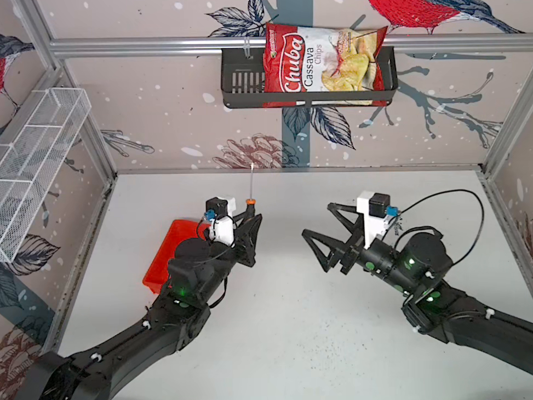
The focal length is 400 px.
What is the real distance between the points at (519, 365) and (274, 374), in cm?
48.6
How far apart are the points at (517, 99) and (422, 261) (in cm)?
75.3
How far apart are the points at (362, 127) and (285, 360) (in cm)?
68.5
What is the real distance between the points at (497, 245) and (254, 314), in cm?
66.7
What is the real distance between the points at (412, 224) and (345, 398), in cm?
49.6
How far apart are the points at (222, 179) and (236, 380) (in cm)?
61.5
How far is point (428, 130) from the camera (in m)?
1.18
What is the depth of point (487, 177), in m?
1.27
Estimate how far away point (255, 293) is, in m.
0.96
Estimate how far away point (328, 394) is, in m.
0.85
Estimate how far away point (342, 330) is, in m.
0.91
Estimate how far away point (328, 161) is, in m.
1.25
